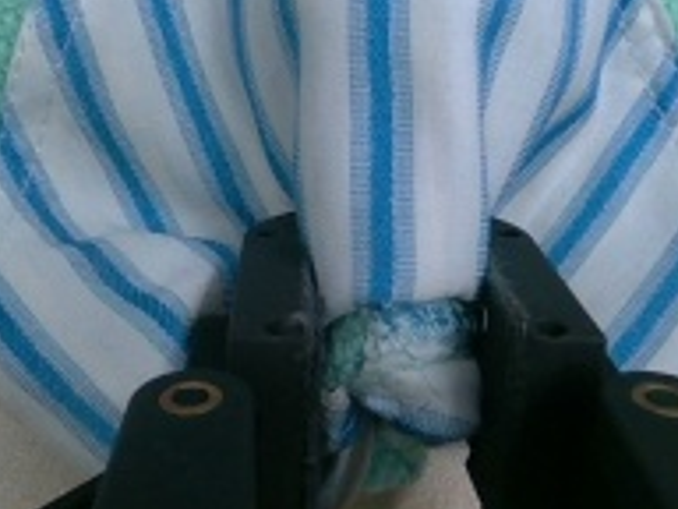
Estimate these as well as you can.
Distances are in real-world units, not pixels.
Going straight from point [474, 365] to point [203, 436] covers 3.5 centimeters.
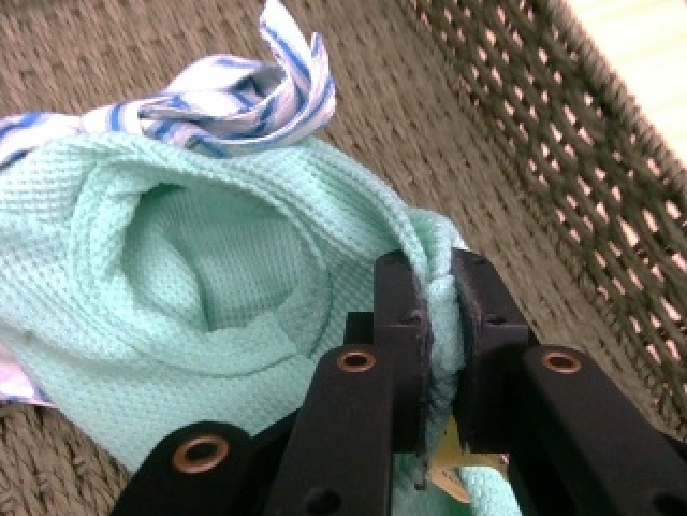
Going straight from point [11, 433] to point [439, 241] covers 14.6 centimeters.
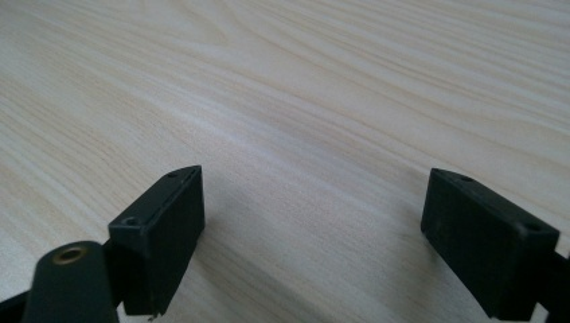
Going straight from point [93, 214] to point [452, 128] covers 14.6 centimeters.
